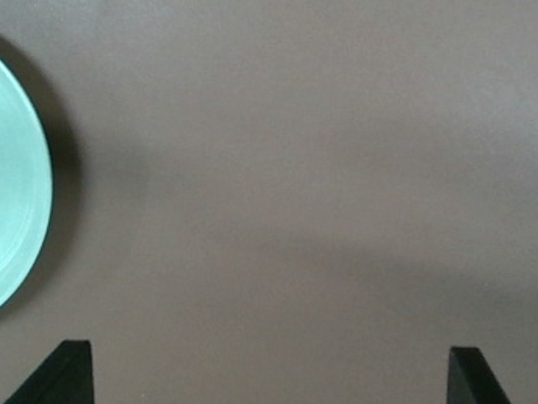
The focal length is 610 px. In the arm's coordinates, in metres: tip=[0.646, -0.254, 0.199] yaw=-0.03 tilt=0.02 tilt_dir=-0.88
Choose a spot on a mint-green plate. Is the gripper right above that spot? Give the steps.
Mint-green plate: pixel (24, 239)
Where the gripper would land: (287, 220)
Offset right in the picture ≈ -0.155 m
Offset up in the picture ≈ -0.006 m
Picture right, in the arm's axes = (cos(yaw), sin(yaw)) = (cos(-0.03), sin(-0.03)) = (1.000, -0.030)
Picture up, in the arm's axes = (-sin(yaw), cos(yaw)) = (0.030, 1.000)
Move = offset right × picture right + offset up × picture up = -0.155 × (1.000, -0.030) + (-0.006) × (0.030, 1.000) = (-0.155, -0.001) m
Target = tip + move = (0.646, -0.254) + (-0.155, -0.001) = (0.491, -0.255) m
Length of the move = √((-0.155)² + (-0.001)²) = 0.155 m
Lined up (within 0.02 m)? 0.155 ≥ 0.02, so no
